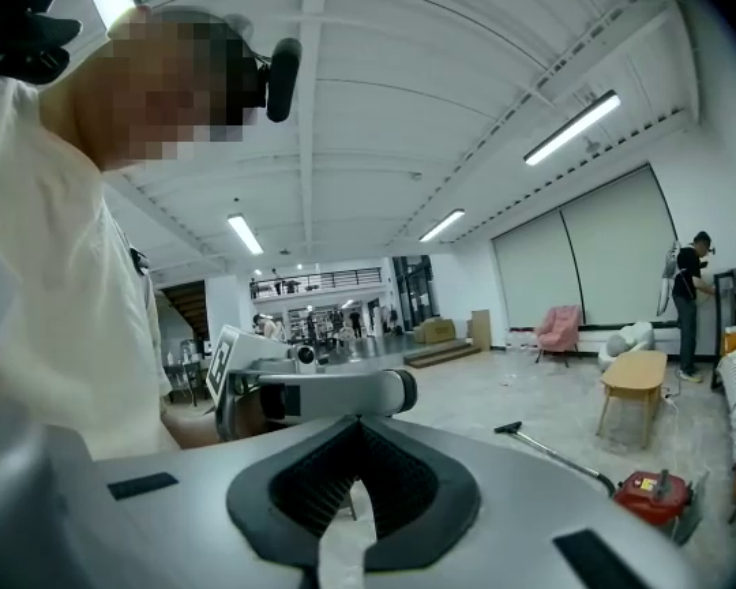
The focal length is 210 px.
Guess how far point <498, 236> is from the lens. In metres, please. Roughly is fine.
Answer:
4.36 m
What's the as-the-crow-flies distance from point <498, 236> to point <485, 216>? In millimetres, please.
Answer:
736 mm
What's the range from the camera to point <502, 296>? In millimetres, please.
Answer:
4322 mm
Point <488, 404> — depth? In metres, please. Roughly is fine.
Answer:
1.99 m
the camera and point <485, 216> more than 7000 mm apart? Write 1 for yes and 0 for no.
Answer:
0
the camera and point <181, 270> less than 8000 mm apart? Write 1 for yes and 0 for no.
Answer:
1
